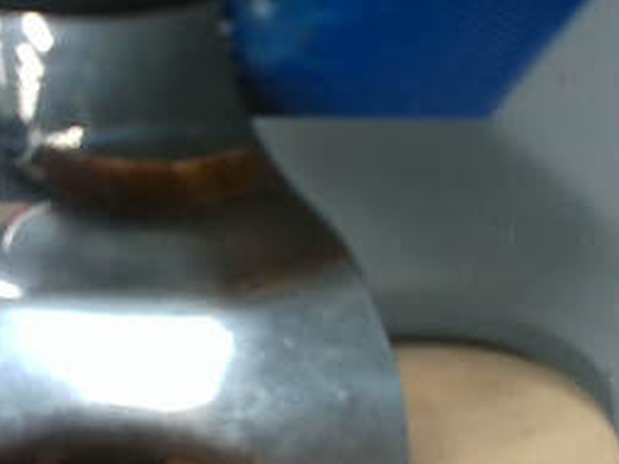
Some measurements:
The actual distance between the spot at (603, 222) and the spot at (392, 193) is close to 0.053m.
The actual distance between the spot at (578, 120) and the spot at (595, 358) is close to 0.073m.
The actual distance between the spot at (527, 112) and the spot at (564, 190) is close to 0.023m.
